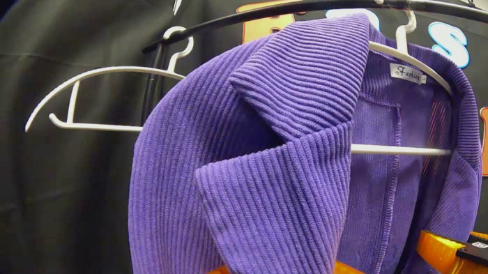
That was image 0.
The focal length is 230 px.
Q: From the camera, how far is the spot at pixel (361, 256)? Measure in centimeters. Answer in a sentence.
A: Its depth is about 16 cm.
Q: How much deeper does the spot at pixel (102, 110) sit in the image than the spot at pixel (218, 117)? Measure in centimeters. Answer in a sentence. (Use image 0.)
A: I'd say 48 cm.
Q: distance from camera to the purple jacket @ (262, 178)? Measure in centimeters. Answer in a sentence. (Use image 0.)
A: It's roughly 9 cm from the lens.
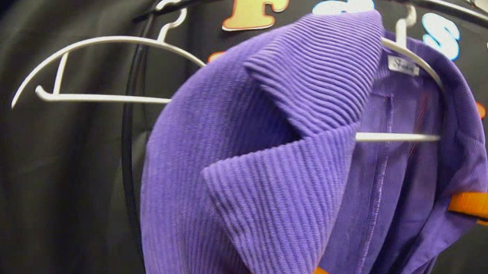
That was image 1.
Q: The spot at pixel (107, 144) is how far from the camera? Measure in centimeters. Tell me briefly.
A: 63 cm or so.
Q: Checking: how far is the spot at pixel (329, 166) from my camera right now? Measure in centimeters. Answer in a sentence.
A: Its depth is about 8 cm.
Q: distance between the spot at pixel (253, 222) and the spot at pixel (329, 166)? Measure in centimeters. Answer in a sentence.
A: I get 4 cm.
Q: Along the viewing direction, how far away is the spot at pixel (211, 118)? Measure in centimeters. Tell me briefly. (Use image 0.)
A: Estimated at 11 cm.
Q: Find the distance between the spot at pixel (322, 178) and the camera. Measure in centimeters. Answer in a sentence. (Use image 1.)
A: I'd estimate 8 cm.
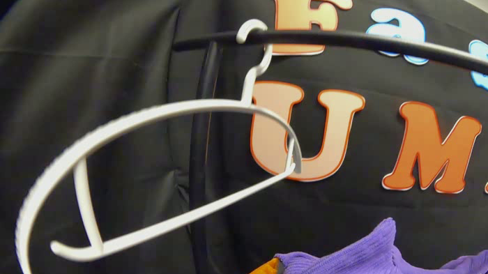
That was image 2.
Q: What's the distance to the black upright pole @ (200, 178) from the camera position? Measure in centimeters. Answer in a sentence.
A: I'd estimate 22 cm.
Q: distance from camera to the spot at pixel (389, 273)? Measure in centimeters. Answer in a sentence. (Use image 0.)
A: The spot at pixel (389, 273) sits about 16 cm away.
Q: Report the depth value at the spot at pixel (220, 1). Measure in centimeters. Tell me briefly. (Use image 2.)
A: Looks like 64 cm.
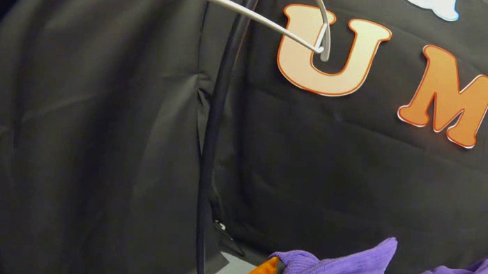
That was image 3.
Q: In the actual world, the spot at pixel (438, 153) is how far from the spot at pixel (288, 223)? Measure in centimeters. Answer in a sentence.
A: I'd say 65 cm.
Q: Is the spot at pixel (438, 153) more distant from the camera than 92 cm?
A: no
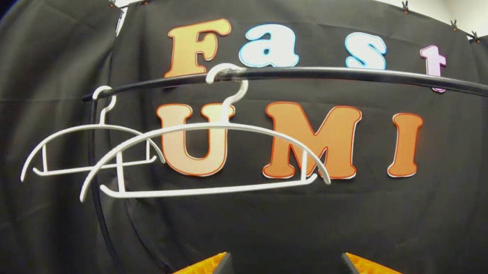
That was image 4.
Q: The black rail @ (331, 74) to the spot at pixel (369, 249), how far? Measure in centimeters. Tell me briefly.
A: 86 cm
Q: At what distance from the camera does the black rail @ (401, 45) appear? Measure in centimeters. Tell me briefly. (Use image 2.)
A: Somewhere near 13 cm.
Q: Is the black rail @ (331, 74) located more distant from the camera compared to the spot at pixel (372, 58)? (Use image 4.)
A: no
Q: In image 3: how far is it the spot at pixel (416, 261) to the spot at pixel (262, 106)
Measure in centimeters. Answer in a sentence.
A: They're about 102 cm apart.
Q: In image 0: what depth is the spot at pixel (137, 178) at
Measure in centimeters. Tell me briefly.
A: Looks like 11 cm.
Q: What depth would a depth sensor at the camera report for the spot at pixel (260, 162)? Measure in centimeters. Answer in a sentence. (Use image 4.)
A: Its depth is about 80 cm.
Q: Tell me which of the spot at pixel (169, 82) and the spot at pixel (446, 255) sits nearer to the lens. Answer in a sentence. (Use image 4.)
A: The spot at pixel (169, 82) is the nearer one.
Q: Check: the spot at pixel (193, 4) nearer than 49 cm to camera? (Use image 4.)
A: no
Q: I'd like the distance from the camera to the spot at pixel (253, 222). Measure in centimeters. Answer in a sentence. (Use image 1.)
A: It's 8 cm away.
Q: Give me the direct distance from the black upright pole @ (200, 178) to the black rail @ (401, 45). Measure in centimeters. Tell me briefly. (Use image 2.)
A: roughly 23 cm
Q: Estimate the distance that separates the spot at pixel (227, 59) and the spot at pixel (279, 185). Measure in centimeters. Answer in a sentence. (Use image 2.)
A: It's about 46 cm.
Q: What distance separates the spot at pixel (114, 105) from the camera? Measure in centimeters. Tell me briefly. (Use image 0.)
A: 63 cm, roughly.
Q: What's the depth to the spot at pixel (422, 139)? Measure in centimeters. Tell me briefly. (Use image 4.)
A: 68 cm, roughly.
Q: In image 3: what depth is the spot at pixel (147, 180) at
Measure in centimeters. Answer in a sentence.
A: I'd say 64 cm.
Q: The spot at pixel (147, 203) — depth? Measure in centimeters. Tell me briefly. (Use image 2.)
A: Looks like 57 cm.
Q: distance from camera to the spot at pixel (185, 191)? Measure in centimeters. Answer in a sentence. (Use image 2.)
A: I'd say 66 cm.
